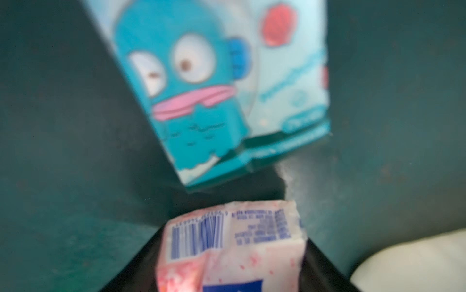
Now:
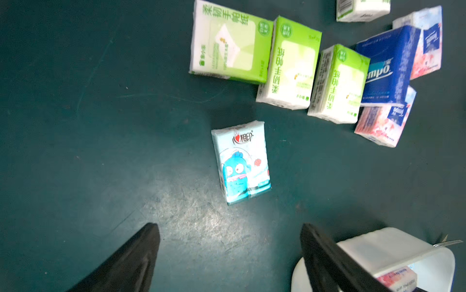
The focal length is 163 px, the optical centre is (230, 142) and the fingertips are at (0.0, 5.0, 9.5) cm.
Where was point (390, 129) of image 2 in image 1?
out of view
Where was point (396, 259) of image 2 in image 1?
out of view
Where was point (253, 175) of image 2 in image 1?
[259, 88]
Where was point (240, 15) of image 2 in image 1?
out of view
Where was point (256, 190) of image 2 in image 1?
[277, 146]
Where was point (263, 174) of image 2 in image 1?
[305, 85]
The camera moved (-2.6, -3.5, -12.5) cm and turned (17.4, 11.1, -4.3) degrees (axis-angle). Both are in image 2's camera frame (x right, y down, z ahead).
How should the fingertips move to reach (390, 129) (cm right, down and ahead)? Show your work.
Match in image 1: out of view, so can't triangulate
Depth by eye ≈ 20.6 cm
Right of the camera = (x - centre x) · depth / focal length = (390 - 230) · 20.6 / 163 = 20.2 cm
Down from the camera = (y - centre y) · depth / focal length = (129 - 142) · 20.6 / 163 = -1.6 cm
Offset = (right, down, depth) - fingertips = (20.2, -1.6, 20.6) - (0.0, 5.0, 9.5) = (20.2, -6.6, 11.1) cm
Would the fingertips close on that exact spot? no
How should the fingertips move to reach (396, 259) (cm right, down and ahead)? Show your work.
Match in image 1: out of view, so can't triangulate
Depth by eye ≈ 20.6 cm
Right of the camera ≈ 21.0 cm
Down from the camera ≈ 13.8 cm
Offset = (right, down, depth) - fingertips = (21.0, 13.8, 20.6) - (0.0, 5.0, 9.5) = (21.0, 8.8, 11.1) cm
Would the fingertips close on that exact spot? no
